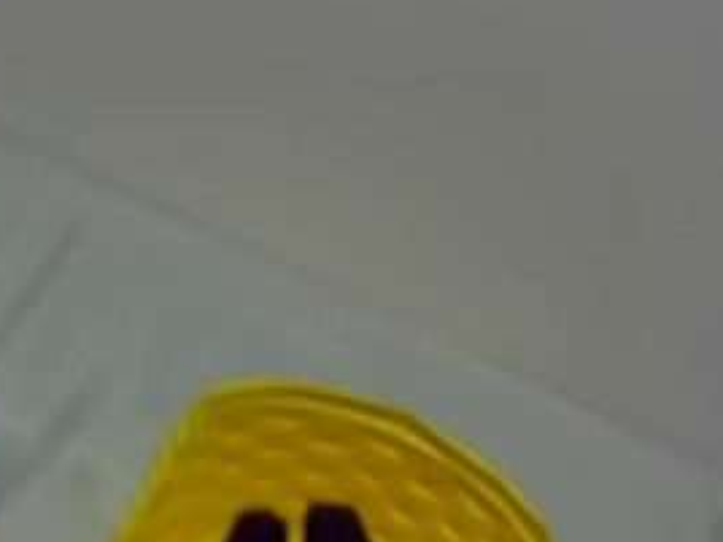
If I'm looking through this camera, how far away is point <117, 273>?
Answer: 61.8 cm.
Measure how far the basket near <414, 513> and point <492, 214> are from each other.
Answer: 19.8 cm.
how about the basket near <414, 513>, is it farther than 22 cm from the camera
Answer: Yes.
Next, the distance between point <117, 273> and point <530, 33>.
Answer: 27.8 cm.
